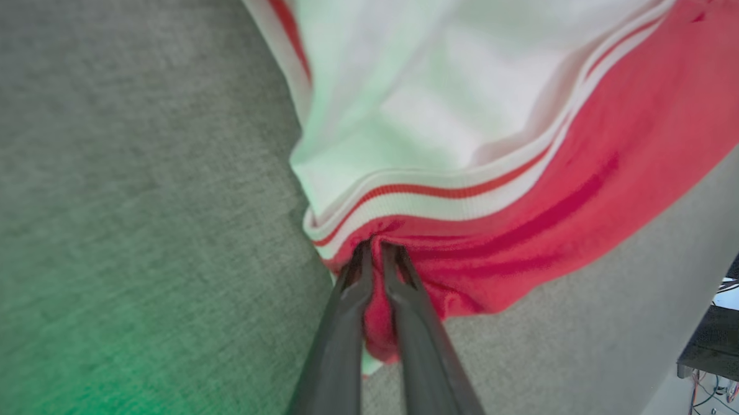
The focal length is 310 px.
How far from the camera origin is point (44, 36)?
6.0 centimetres

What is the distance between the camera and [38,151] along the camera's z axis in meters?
0.062

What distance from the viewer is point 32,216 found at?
64 millimetres

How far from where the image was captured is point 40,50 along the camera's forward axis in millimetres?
61

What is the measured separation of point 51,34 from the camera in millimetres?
60
